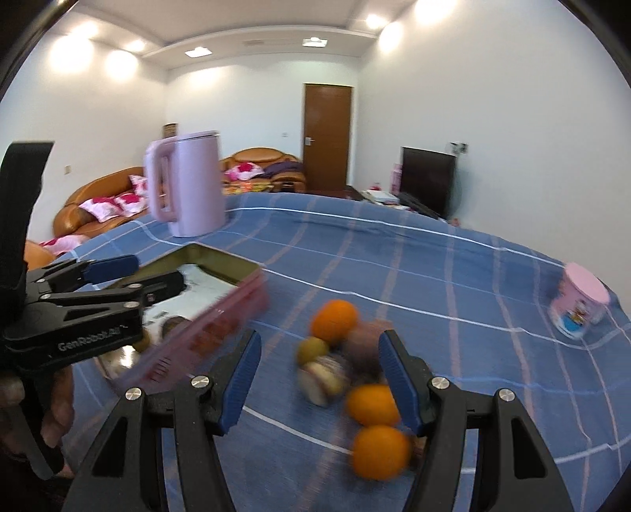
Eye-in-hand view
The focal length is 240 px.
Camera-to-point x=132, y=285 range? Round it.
0.11 m.
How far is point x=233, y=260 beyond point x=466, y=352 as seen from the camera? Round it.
0.07 m.
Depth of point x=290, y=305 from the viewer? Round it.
0.27 m.
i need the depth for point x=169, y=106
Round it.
3.04 m.
